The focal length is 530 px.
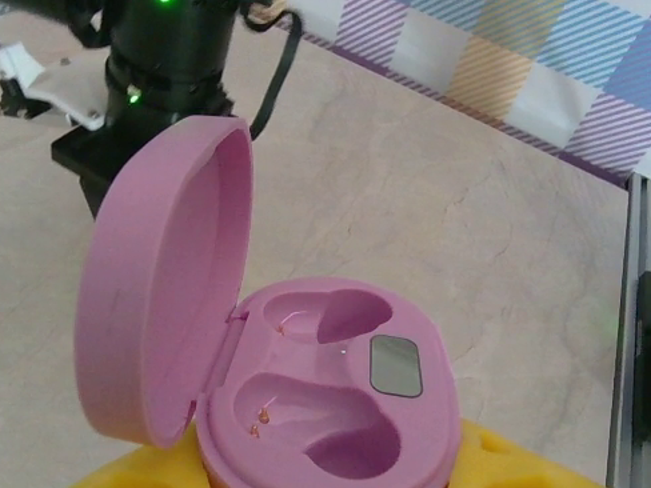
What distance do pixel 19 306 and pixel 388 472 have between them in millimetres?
335

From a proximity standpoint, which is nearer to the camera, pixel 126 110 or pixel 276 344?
pixel 276 344

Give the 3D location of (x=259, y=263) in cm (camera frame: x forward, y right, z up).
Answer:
(40.7, -5.1, -1.5)

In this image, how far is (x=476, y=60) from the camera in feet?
2.262

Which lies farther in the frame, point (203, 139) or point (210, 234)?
point (210, 234)

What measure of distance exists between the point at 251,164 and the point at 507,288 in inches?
15.72

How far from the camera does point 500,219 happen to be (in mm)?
528

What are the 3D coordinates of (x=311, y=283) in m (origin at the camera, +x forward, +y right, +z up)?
(0.105, -0.003, -0.008)

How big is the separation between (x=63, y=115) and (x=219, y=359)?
0.282m

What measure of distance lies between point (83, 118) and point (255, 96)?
31.3cm

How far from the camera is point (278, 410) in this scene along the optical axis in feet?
0.263

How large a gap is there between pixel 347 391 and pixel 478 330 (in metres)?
0.354

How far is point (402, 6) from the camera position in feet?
2.281

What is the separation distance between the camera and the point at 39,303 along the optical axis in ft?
1.102

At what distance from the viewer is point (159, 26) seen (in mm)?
234

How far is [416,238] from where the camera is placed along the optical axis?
0.475 meters

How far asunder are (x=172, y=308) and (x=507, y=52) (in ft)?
2.251

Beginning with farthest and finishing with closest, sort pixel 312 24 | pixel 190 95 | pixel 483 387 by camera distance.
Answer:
pixel 312 24
pixel 483 387
pixel 190 95

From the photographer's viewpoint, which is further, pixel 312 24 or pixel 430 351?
pixel 312 24

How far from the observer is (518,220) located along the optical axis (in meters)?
0.534

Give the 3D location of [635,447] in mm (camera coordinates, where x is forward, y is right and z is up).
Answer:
(367, 223, -146)

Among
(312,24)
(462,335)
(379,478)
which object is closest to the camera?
(379,478)

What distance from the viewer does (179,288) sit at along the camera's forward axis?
0.284 feet
